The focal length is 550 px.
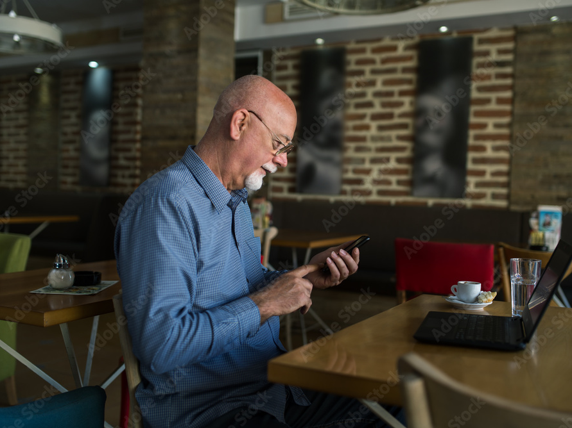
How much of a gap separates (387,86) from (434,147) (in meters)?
0.72

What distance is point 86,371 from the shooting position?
68.7 inches

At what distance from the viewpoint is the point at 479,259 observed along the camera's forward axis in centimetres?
260

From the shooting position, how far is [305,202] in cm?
511

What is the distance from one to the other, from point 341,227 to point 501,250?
6.77 feet

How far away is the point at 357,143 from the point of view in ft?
16.8

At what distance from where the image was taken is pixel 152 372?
1168 mm

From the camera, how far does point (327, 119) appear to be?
203 inches

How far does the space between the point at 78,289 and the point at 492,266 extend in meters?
1.83

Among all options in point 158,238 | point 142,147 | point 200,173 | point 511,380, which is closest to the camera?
point 511,380

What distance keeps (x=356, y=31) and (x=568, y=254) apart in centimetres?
403

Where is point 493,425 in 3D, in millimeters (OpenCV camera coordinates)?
(259, 264, 689)

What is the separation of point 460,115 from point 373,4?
2242mm

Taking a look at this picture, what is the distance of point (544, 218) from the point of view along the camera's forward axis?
348 centimetres

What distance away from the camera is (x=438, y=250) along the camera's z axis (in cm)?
271

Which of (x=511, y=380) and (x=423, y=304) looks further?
(x=423, y=304)

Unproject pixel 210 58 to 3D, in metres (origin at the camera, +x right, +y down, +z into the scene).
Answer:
(-0.64, -1.31, 4.66)

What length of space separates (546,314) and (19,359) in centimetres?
149

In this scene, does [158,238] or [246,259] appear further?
[246,259]

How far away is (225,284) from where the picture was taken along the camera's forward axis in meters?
1.35

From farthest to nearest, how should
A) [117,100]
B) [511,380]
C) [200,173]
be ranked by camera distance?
[117,100] > [200,173] > [511,380]

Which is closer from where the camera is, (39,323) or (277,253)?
(39,323)

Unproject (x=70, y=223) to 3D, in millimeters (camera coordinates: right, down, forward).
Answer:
(-2392, 110, 6121)
